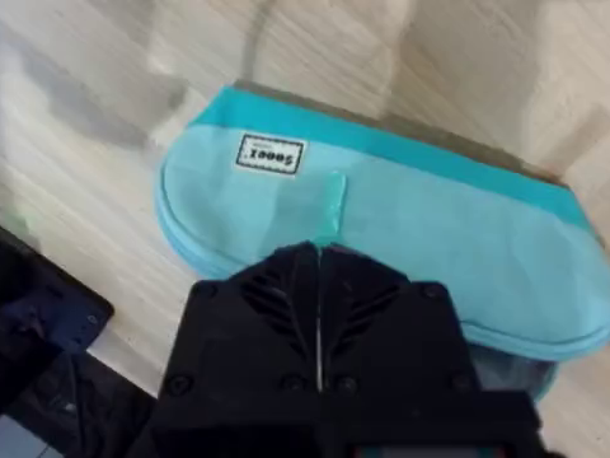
<question>How wide should I open the fingers to get around the small white label at (268,153)? (Unit: inches)</question>
<answer>0.7 inches.</answer>
